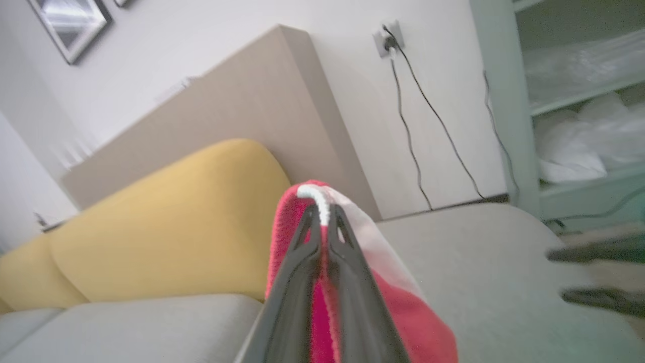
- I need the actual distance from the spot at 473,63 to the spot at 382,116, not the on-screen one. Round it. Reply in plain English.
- The distance from the spot at 473,63 to the spot at 382,116 is 35 cm.
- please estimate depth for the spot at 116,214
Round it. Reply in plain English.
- The range from the camera to the spot at 116,214 is 78 cm.
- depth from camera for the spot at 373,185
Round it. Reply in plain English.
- The depth of the spot at 373,185 is 112 cm.
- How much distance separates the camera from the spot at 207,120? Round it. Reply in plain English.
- The camera is separated from the spot at 207,120 by 87 cm.
